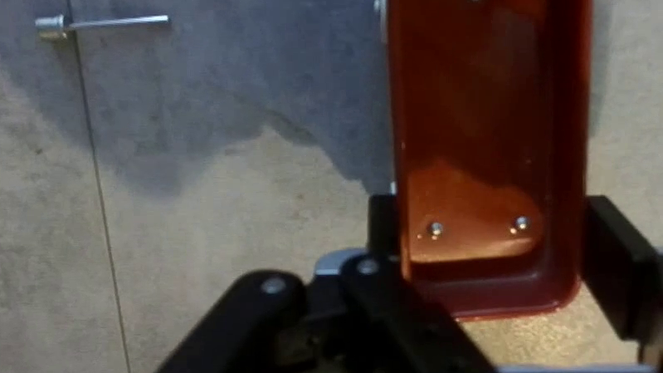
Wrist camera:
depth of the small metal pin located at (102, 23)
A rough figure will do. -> That's 7 inches.
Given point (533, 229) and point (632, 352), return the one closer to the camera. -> Point (533, 229) is closer to the camera.
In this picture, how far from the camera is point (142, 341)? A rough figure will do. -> Depth: 9 inches.
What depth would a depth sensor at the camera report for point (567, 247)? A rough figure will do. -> Looks like 6 inches.
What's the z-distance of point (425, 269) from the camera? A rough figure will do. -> Maybe 7 inches.
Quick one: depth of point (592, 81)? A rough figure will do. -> 7 inches or so.
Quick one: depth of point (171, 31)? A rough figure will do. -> 7 inches from the camera.
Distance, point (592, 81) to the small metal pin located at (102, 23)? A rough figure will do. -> Estimated: 6 inches.
